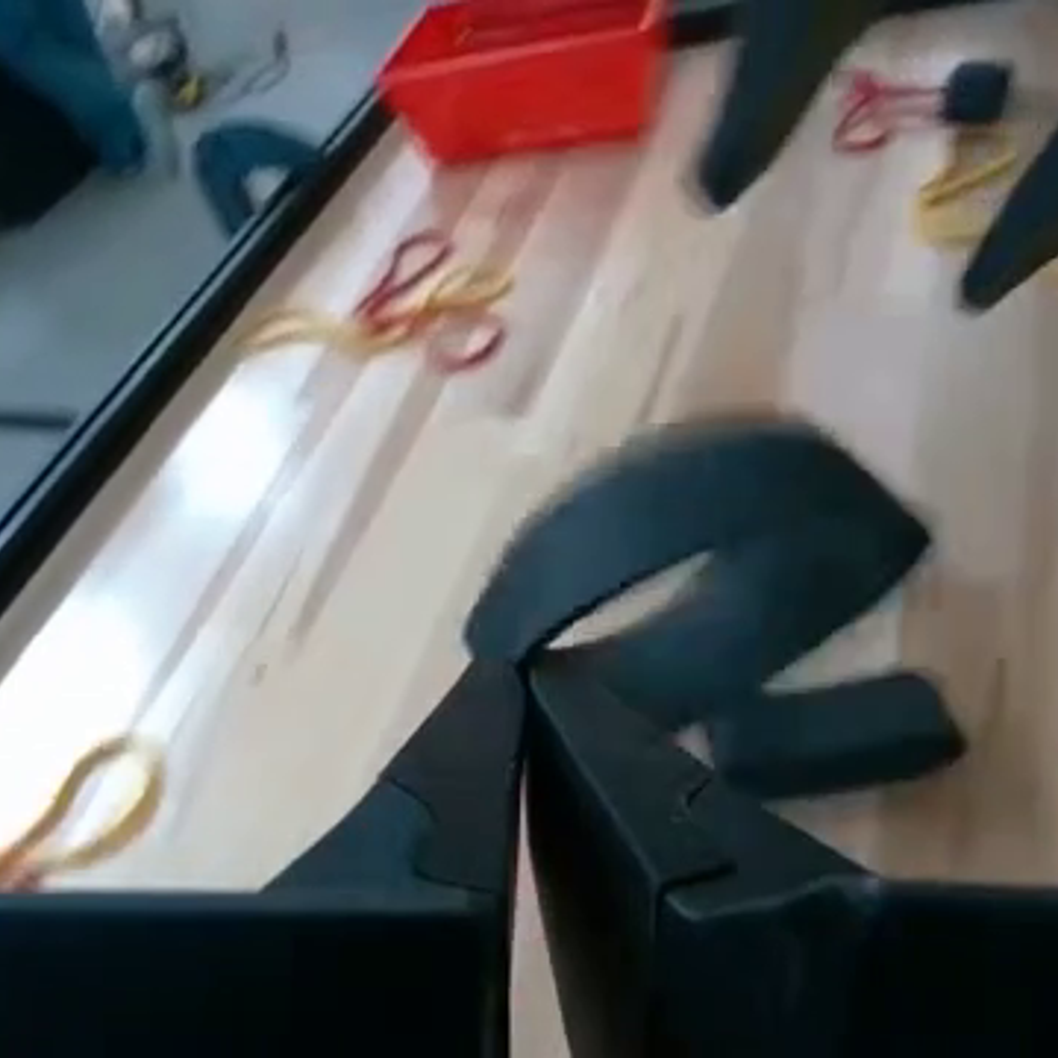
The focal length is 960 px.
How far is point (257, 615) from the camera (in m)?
0.334
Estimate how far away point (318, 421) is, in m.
0.404
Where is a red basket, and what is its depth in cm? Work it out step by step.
Pixel: (527, 83)
Endpoints: (380, 85), (656, 79)
Apparent size = sqrt((656 - 380)^2 + (85 - 79)^2) = 276 px
Real size: about 14.4 cm
Distance = focal length * real size / apparent size = 960 * 14.4 / 276 = 50.1 cm
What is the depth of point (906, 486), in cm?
29.1
